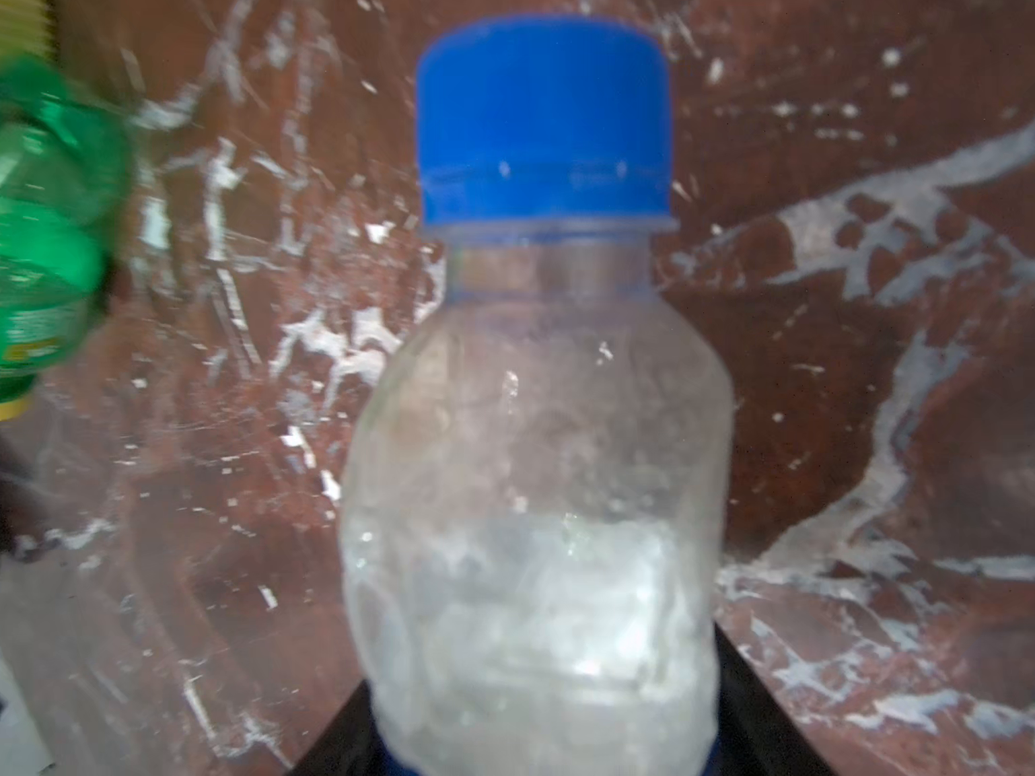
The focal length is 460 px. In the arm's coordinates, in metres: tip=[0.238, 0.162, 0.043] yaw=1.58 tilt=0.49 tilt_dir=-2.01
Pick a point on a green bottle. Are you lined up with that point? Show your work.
Green bottle: at (27, 151)
Spot straight below the gripper: (609, 534)
Error right in the picture ≈ -0.191 m
Error up in the picture ≈ 0.102 m
Picture right, in the arm's axes = (cos(yaw), sin(yaw)) = (cos(1.58), sin(1.58)) = (-0.009, 1.000)
Picture up, in the arm's axes = (-sin(yaw), cos(yaw)) = (-1.000, -0.009)
Move = error right × picture right + error up × picture up = -0.191 × (-0.009, 1.000) + 0.102 × (-1.000, -0.009) = (-0.100, -0.192) m
Goal = tip + move = (0.238, 0.162) + (-0.100, -0.192) = (0.138, -0.030) m
Length of the move = √((-0.100)² + (-0.192)²) = 0.216 m
Lined up (within 0.02 m)? 0.216 ≥ 0.02, so no
